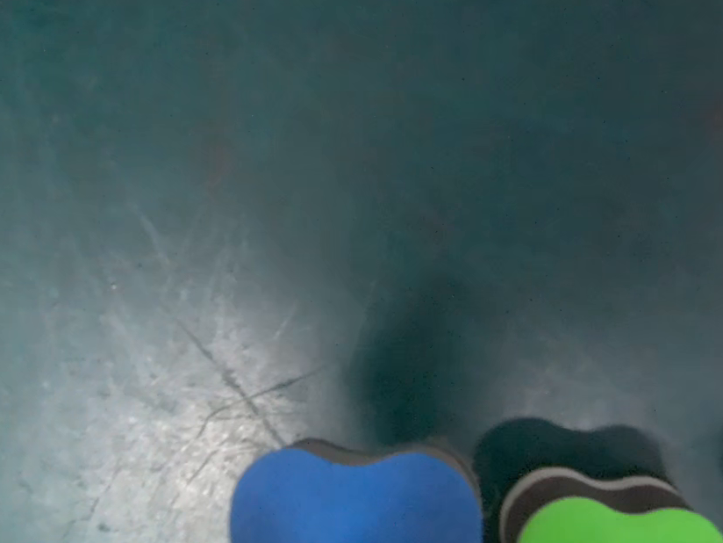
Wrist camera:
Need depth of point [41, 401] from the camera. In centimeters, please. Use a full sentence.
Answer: Point [41, 401] lies at roughly 13.4 cm from the camera.
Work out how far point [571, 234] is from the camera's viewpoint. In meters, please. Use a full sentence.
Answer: From the lens, point [571, 234] is about 0.128 m away.
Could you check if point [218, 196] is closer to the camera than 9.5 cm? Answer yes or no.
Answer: no
